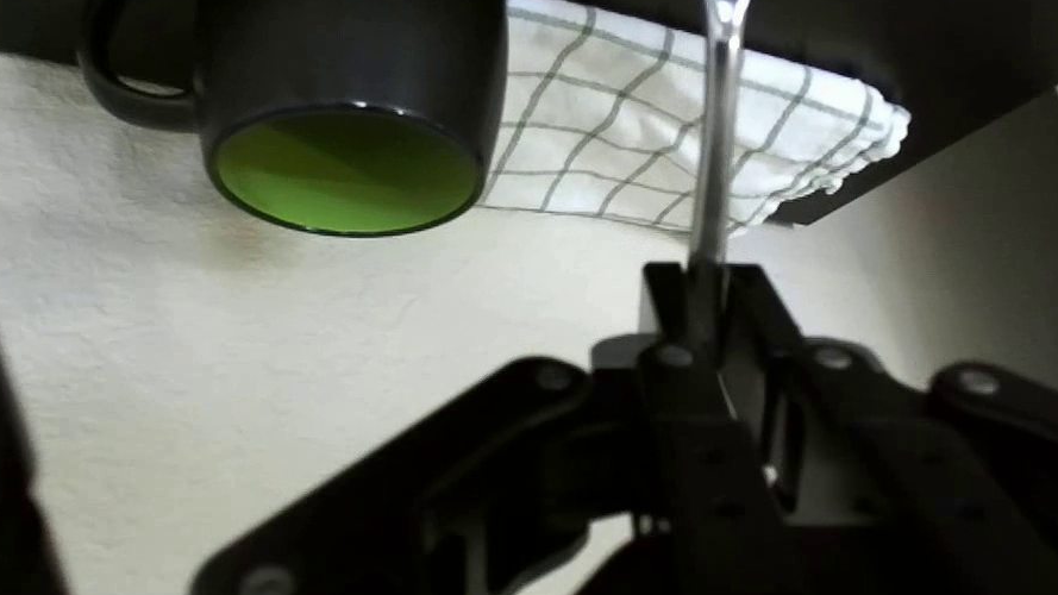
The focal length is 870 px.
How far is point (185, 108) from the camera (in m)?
0.276
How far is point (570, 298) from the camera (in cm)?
49.7
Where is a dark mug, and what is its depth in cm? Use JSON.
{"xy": [342, 100], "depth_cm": 24.2}
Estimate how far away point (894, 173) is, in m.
0.530
